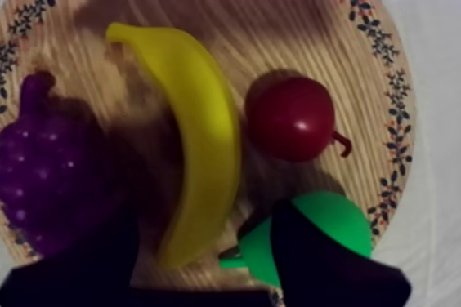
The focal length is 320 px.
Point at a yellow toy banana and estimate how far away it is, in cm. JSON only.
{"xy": [175, 56], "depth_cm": 15.1}
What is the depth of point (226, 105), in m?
0.153
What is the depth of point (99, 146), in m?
0.166
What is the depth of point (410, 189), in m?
0.223
